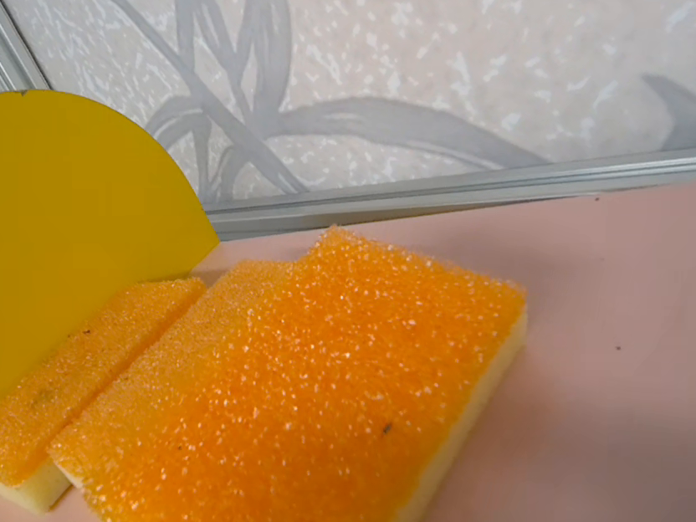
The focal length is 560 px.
Between the spot at pixel column 524, row 12 and the spot at pixel column 242, row 475, the one that lies farther from the camera is the spot at pixel column 524, row 12.
The distance between the camera and the spot at pixel column 139, row 235 comes out to 31.3 cm.
The actual distance between the spot at pixel column 78, row 130 and the spot at pixel column 242, row 475 is close to 22.3 cm.
The spot at pixel column 363, row 53 lies at a distance from the spot at pixel column 656, row 205 of about 18.5 cm.
The camera sees the spot at pixel column 656, row 205 at a depth of 21.1 cm.
In the real scene, the spot at pixel column 145, row 85 and the spot at pixel column 524, row 12 are separated by 30.9 cm, point to point.
